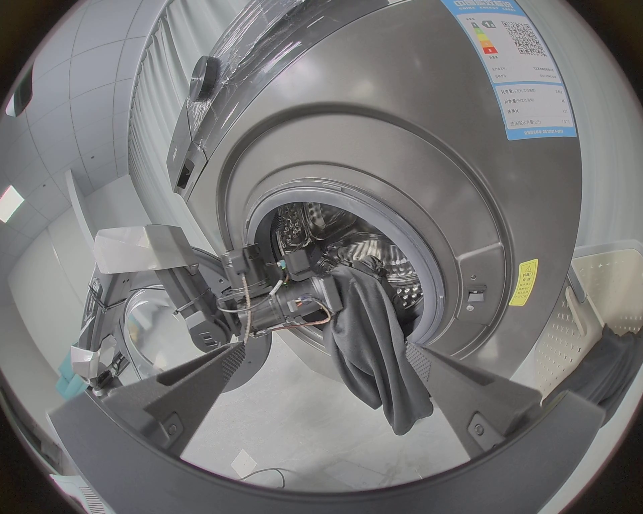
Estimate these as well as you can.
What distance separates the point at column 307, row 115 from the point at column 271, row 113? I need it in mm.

40

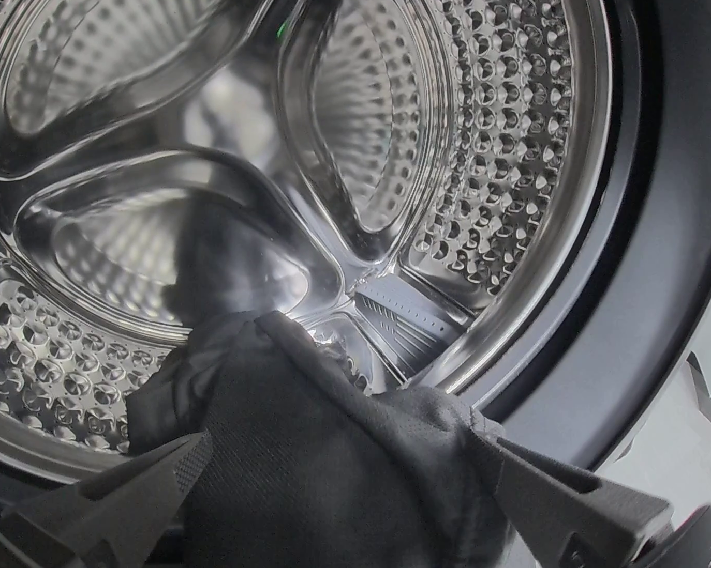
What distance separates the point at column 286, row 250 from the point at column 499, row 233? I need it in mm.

233

